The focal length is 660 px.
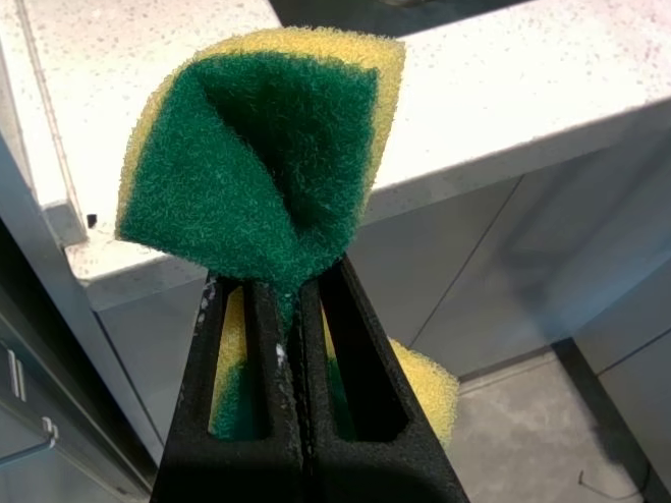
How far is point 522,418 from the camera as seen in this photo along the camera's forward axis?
1128mm

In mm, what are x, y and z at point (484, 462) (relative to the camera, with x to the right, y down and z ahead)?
(227, 332, 1085)

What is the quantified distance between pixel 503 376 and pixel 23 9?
3.175ft

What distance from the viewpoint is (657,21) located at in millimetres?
467

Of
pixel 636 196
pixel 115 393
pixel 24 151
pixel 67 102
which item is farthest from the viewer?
pixel 636 196

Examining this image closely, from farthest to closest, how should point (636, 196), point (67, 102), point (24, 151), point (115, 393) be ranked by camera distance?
point (636, 196) → point (115, 393) → point (67, 102) → point (24, 151)

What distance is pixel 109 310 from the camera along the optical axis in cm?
37.3

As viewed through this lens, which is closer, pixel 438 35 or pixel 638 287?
pixel 438 35

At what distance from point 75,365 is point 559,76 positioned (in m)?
0.370

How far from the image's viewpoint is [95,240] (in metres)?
0.329

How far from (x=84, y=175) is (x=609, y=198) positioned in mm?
452

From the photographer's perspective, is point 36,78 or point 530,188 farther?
point 530,188

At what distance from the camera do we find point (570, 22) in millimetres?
456

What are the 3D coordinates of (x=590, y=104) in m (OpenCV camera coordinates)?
(0.148, -0.088, 0.426)

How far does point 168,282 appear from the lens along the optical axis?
355 mm

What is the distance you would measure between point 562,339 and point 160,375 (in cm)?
82.1

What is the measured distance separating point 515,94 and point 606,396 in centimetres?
89.1

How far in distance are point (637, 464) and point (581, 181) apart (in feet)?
2.464

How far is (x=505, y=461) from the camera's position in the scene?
1.091 m

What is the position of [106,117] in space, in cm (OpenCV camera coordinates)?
(-13.3, -7.8, 36.8)

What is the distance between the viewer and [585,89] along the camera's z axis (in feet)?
1.416

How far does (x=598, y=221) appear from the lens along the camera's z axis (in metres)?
0.656
